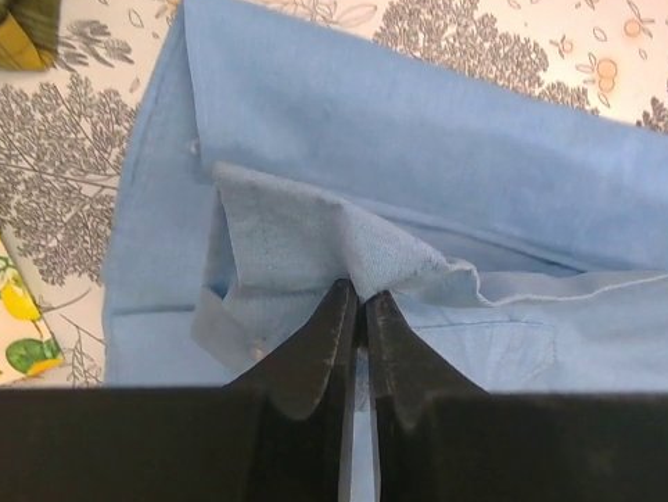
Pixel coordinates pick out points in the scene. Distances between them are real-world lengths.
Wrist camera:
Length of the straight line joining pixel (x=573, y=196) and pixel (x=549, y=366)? 84 mm
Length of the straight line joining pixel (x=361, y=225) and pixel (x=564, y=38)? 190 mm
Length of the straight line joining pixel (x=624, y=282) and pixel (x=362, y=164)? 140 mm
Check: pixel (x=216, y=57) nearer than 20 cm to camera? no
